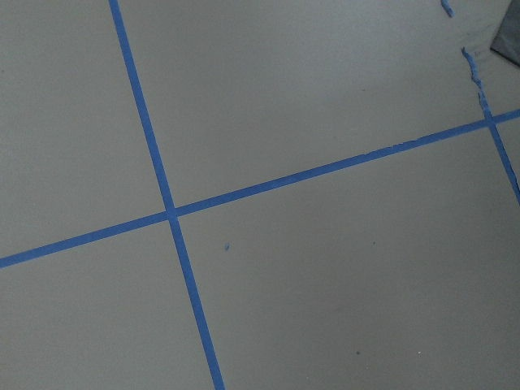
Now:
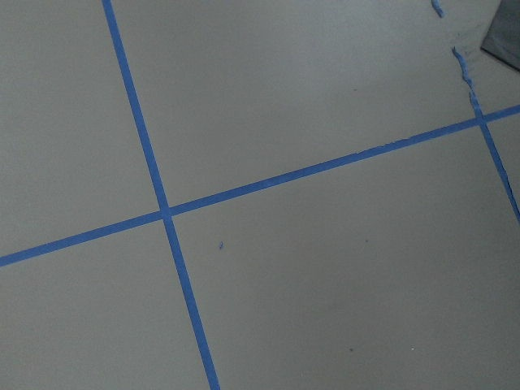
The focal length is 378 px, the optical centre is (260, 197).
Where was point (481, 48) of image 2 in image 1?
[491, 48]
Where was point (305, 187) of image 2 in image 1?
[312, 188]
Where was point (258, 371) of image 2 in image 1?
[264, 374]
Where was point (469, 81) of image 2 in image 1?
[478, 82]
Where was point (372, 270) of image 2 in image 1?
[379, 272]
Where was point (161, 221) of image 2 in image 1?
[167, 221]
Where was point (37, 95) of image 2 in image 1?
[43, 94]
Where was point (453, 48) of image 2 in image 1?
[463, 48]
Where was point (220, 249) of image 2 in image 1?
[226, 250]
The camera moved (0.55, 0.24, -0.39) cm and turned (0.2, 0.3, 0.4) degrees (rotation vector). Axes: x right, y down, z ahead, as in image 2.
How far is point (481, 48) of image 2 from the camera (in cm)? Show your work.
Match in image 1: (491, 48)
Lens distortion: small
Without the rotation = (491, 48) rotated by (-0.2, -0.3, -0.4) degrees = (487, 48)
Disparity in x = 487 - 481 = 6 px, too small to triangulate
Depth by eye ≈ 48.5 cm
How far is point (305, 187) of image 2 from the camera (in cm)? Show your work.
Match in image 1: (312, 188)
Lens distortion: small
Without the rotation = (312, 188) rotated by (-0.2, -0.3, -0.4) degrees = (310, 189)
Disparity in x = 310 - 305 = 5 px, too small to triangulate
Depth by eye ≈ 43.9 cm
